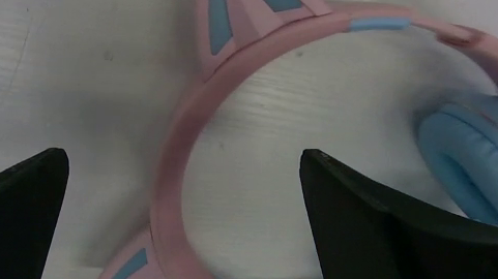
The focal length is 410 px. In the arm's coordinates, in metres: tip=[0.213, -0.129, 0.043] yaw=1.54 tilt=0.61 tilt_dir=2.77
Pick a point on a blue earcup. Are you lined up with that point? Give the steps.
Blue earcup: at (472, 141)
Where the gripper would land if lowered vertically: (176, 143)
Error right in the image ≈ 0.126 m
Error up in the image ≈ -0.004 m
Image right, in the arm's axes = (cos(yaw), sin(yaw)) = (cos(1.54), sin(1.54)) = (0.031, 1.000)
Image up, in the arm's axes = (-sin(yaw), cos(yaw)) = (-1.000, 0.031)
Move = error right * image right + error up * image up = 0.126 * (0.031, 1.000) + (-0.004) * (-1.000, 0.031) = (0.008, 0.126) m
Goal = tip + move = (0.213, -0.129) + (0.008, 0.126) = (0.221, -0.003) m
Length of the move = sqrt(0.008^2 + 0.126^2) = 0.126 m
Lined up (within 0.02 m)? 0.126 >= 0.02, so no
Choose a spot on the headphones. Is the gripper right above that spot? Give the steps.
Headphones: at (256, 13)
Where the gripper would land if lowered vertically: (176, 143)
Error right in the image ≈ 0.029 m
Error up in the image ≈ 0.050 m
Image right, in the arm's axes = (cos(yaw), sin(yaw)) = (cos(1.54), sin(1.54)) = (0.031, 1.000)
Image up, in the arm's axes = (-sin(yaw), cos(yaw)) = (-1.000, 0.031)
Move = error right * image right + error up * image up = 0.029 * (0.031, 1.000) + 0.050 * (-1.000, 0.031) = (-0.049, 0.031) m
Goal = tip + move = (0.213, -0.129) + (-0.049, 0.031) = (0.164, -0.098) m
Length of the move = sqrt((-0.049)^2 + 0.031^2) = 0.058 m
Lined up (within 0.02 m)? 0.058 >= 0.02, so no
